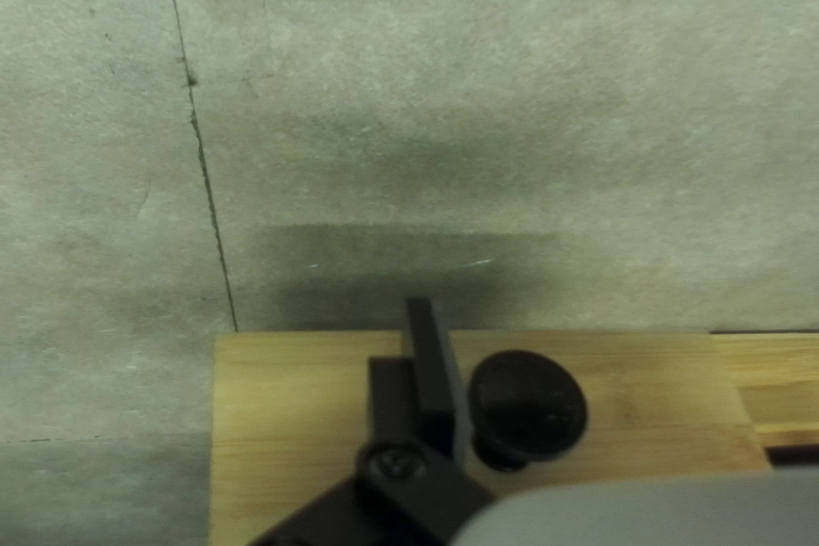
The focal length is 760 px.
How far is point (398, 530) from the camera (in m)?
0.101
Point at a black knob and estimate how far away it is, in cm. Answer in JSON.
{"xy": [531, 405], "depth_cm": 18.7}
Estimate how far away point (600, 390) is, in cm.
22.2
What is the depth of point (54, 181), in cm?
27.5
